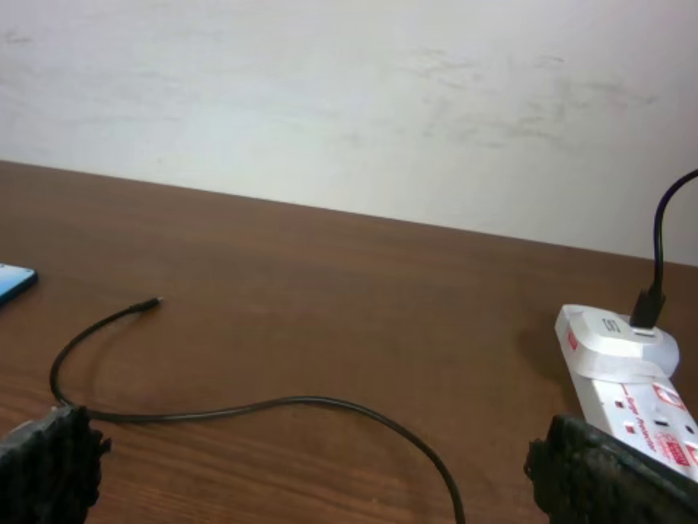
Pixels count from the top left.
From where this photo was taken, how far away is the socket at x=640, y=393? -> Approx. 13.2 inches
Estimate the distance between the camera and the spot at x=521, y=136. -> Approx. 22.1 inches
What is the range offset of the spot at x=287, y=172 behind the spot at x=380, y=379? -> Approx. 10.4 inches
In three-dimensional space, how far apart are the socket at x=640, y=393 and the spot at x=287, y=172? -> Approx. 17.9 inches
